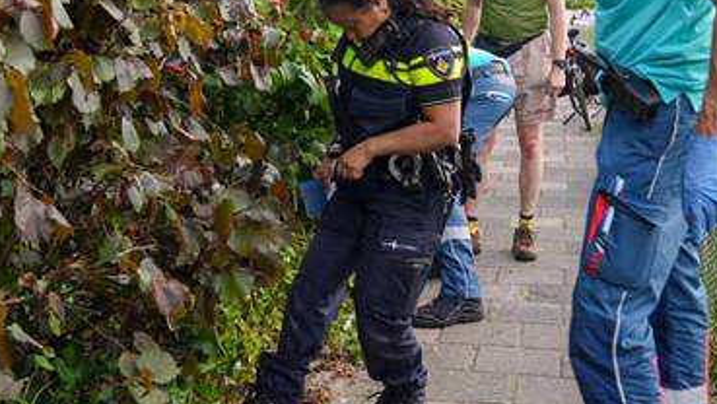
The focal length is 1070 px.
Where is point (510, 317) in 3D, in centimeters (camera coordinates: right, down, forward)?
(72, 55, 530)

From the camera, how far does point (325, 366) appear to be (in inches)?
182

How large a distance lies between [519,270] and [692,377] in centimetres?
279

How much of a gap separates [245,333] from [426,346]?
0.93m

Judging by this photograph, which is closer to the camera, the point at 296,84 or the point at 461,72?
the point at 461,72

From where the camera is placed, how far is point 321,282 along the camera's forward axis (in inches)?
150

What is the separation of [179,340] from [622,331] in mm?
1436

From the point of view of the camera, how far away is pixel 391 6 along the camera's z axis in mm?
3659

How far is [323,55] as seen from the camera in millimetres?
4869

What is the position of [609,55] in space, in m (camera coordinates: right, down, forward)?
(0.69, -0.41, 3.03)

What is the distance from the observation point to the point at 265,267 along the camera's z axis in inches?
131

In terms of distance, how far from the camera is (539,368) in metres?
4.65

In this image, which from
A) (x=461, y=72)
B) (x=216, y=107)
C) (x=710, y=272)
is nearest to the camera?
(x=461, y=72)

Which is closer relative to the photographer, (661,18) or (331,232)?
(661,18)

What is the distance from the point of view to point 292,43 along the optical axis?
4.52m

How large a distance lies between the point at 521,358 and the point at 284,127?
4.70ft

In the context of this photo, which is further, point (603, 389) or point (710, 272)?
point (710, 272)

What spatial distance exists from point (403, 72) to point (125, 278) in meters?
1.24

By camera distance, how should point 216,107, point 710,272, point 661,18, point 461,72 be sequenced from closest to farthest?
point 661,18, point 461,72, point 216,107, point 710,272

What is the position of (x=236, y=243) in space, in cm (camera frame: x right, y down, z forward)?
(-36, 12, 315)

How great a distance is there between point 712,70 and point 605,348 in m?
0.81

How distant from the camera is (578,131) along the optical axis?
11.8 m

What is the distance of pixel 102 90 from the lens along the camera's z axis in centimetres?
279
